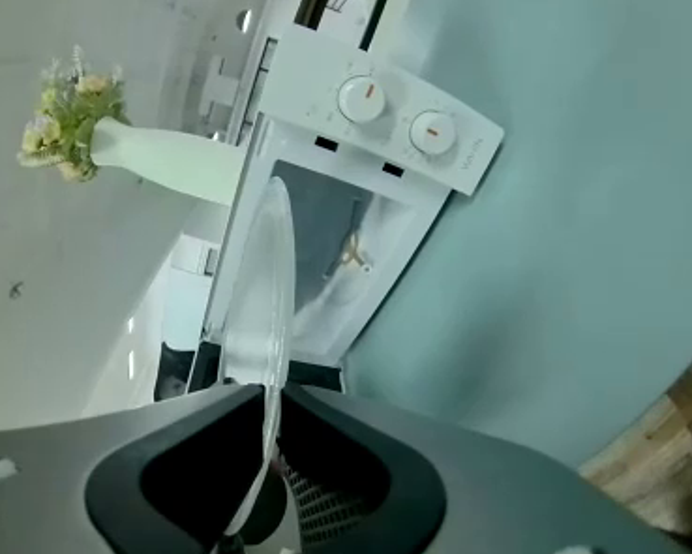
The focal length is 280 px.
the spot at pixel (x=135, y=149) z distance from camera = 306 millimeters.
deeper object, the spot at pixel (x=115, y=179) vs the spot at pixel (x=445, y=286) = The spot at pixel (x=115, y=179).
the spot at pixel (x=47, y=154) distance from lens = 241 millimeters.
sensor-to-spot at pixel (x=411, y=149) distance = 258 millimeters.
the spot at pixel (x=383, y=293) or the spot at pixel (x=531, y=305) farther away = The spot at pixel (x=383, y=293).
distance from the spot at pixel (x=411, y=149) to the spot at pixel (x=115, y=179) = 4714 millimeters.
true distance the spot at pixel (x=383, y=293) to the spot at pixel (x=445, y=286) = 102 millimeters.
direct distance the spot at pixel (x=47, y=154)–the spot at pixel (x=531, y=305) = 608 millimeters.
